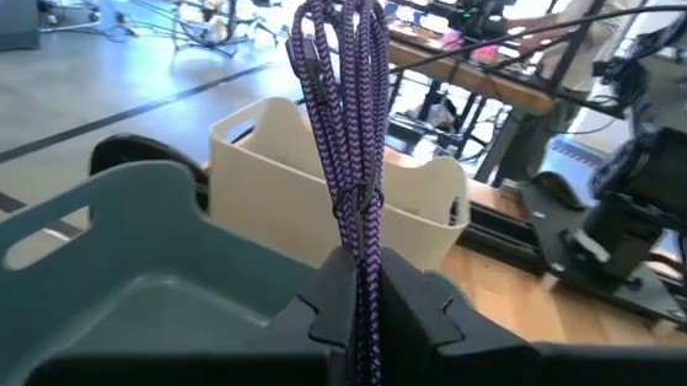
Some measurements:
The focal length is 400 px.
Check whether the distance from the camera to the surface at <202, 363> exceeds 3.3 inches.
Nope.
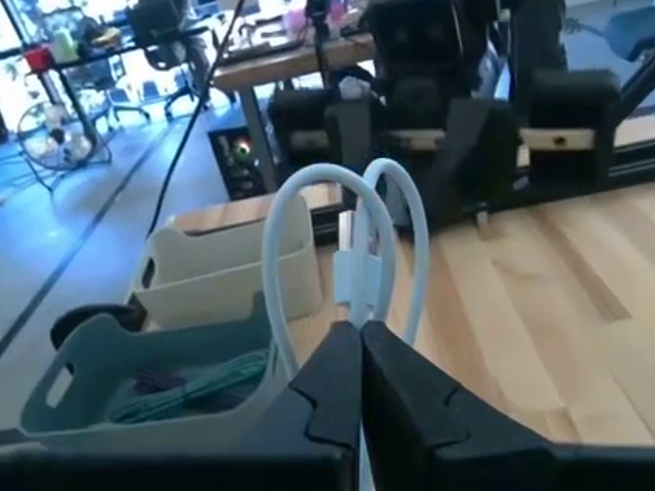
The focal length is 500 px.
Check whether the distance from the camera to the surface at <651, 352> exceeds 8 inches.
Yep.
